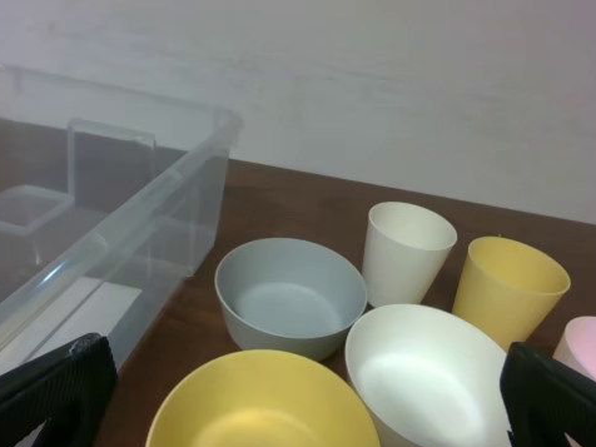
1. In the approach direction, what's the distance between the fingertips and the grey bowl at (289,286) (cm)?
Estimated 25.0 centimeters.
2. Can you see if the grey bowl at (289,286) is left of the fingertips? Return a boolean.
True
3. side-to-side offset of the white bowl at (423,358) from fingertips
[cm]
Approximately 9.5 centimeters right.
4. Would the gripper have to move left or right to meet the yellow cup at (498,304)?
Right, that's it.
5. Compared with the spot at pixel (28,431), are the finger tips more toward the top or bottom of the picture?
The finger tips are nearer the top of the picture than the spot at pixel (28,431).
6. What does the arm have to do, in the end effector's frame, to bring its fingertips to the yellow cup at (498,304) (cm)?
Move the gripper 14.6 centimeters right, 11.0 centimeters down and 18.0 centimeters forward.
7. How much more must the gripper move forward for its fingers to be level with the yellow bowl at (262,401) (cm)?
About 11.9 centimeters.
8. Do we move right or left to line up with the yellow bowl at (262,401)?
Easy: left.
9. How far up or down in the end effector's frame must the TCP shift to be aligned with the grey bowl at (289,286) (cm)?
In the gripper's frame, the vertical correction needed to align with the grey bowl at (289,286) is 14.0 centimeters down.
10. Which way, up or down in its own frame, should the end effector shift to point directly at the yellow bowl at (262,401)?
Move down.
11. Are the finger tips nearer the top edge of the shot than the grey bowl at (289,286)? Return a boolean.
False.
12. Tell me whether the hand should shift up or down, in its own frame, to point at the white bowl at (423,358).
To aim directly at the white bowl at (423,358), the end effector must shift, in its own frame, down.
